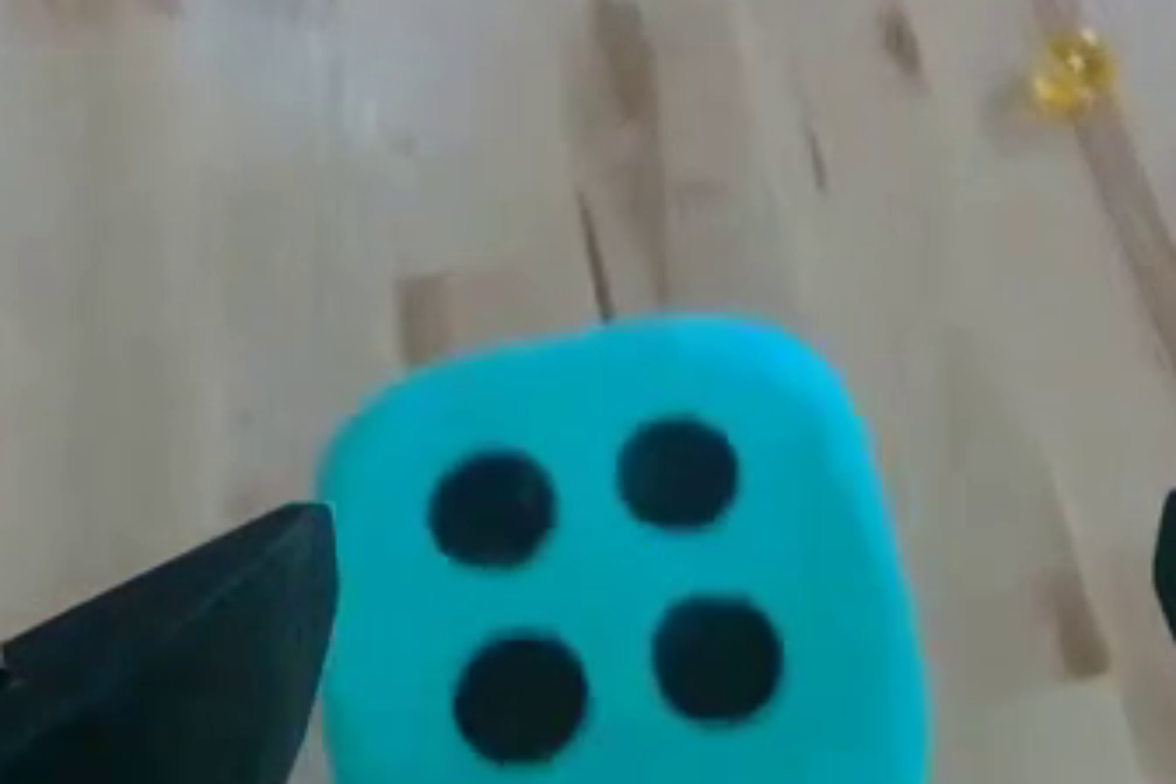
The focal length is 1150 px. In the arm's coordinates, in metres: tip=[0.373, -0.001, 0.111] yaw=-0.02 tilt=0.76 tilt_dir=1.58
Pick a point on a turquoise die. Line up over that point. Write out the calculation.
Turquoise die: at (628, 708)
Spot straight below the gripper: (755, 641)
Error right in the image ~ -0.016 m
Error up in the image ~ -0.009 m
Image right, in the arm's axes = (cos(yaw), sin(yaw)) = (cos(-0.02), sin(-0.02)) = (1.000, -0.020)
Image up, in the arm's axes = (-sin(yaw), cos(yaw)) = (0.020, 1.000)
Move = error right * image right + error up * image up = -0.016 * (1.000, -0.020) + (-0.009) * (0.020, 1.000) = (-0.016, -0.009) m
Target = tip + move = (0.373, -0.001) + (-0.016, -0.009) = (0.357, -0.010) m
Distance to move = sqrt((-0.016)**2 + (-0.009)**2) = 0.018 m
Lined up before moving (within 0.02 m)? 0.018 < 0.02, so yes
